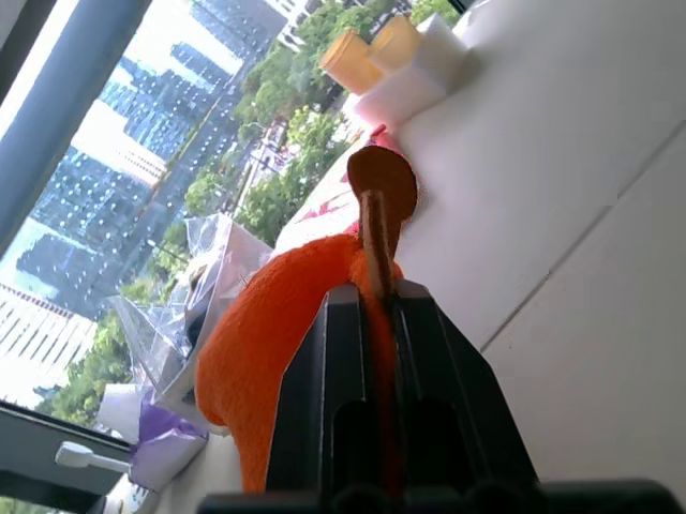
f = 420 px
What's the range from the camera to the spot at <653, 305>?

7.0 inches

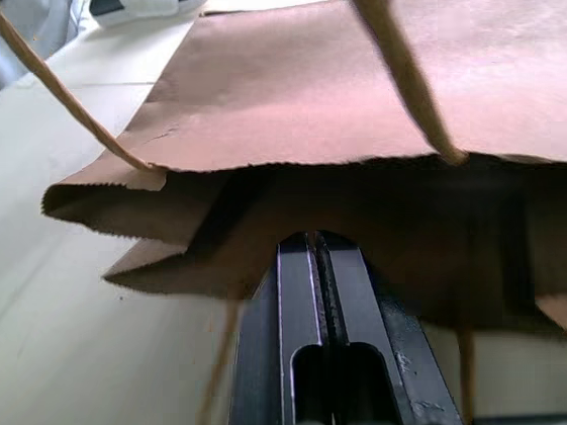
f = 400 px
What's the range from the camera to the spot at <76, 347>?

6.6 inches

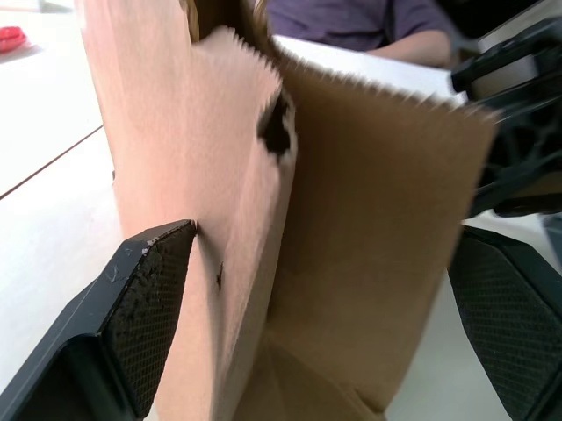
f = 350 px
What's the range from the camera to the spot at <168, 153>?

4.3 inches

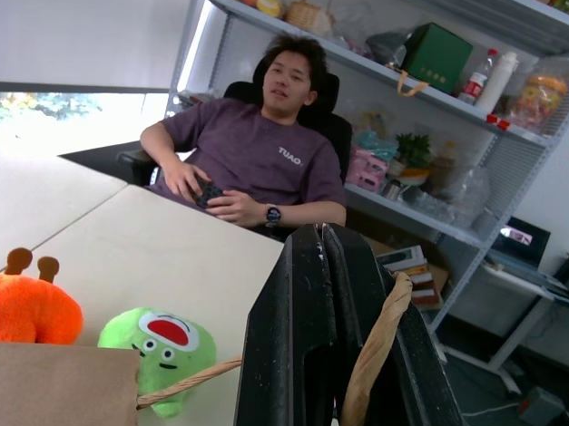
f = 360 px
What's the range from the camera to the spot at <308, 141>?

39.2 inches

